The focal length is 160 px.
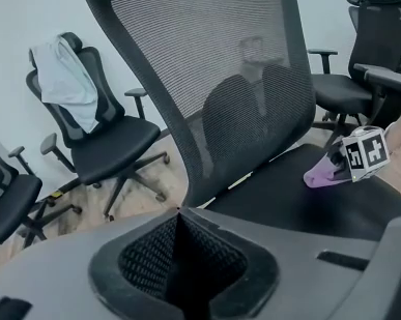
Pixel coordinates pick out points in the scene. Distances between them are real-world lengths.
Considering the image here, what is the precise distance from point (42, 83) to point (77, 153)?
1.572 ft

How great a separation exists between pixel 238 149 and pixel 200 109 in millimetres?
129

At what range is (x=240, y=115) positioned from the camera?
318 millimetres

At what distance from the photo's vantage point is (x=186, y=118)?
269mm

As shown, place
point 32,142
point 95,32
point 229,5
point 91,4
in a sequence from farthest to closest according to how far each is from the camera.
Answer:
point 32,142 > point 95,32 > point 229,5 > point 91,4

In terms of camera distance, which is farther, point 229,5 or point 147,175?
point 147,175

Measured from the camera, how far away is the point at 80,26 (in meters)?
0.61

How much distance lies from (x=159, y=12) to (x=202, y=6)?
0.09 m

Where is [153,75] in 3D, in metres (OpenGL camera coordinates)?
(-0.074, 0.138, -0.222)

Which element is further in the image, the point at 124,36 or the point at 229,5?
the point at 229,5

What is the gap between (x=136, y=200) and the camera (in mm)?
1032

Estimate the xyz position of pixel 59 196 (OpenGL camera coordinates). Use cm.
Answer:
(-125.6, -38.9, -110.6)

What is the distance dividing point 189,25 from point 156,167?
107.3 cm

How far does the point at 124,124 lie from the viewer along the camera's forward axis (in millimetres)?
932

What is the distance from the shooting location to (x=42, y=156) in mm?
879

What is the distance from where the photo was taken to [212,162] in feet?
1.05

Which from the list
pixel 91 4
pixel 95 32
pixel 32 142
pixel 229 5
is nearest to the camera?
pixel 91 4

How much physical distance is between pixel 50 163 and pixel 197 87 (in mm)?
1396

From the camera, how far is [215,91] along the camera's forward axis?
277mm

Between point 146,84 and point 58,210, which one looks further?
point 58,210

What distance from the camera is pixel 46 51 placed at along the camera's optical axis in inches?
20.20

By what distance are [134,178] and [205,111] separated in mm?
872

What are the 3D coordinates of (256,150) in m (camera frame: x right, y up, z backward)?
(0.135, 0.020, -0.374)
